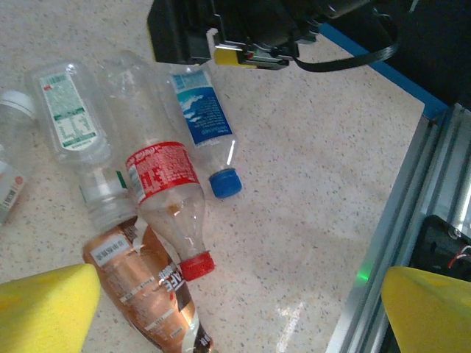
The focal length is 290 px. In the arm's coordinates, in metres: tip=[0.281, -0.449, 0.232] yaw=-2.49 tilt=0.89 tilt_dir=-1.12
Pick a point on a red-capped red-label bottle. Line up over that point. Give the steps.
Red-capped red-label bottle: at (164, 184)
Going straight down, the gripper lands at: (189, 290)
Error right in the image ≈ -0.032 m
Error up in the image ≈ 0.088 m
Image right, in the arm's axes = (cos(yaw), sin(yaw)) = (cos(-2.49), sin(-2.49)) = (-0.795, -0.606)
Image up, in the arm's axes = (-sin(yaw), cos(yaw)) = (0.606, -0.795)
Move = error right · image right + error up · image up = -0.032 · (-0.795, -0.606) + 0.088 · (0.606, -0.795) = (0.079, -0.051) m
Goal = tip + move = (0.281, -0.449) + (0.079, -0.051) = (0.360, -0.500) m
Length of the move = √(0.079² + (-0.051)²) = 0.094 m
Lined up before moving (within 0.02 m)? 0.094 ≥ 0.02, so no
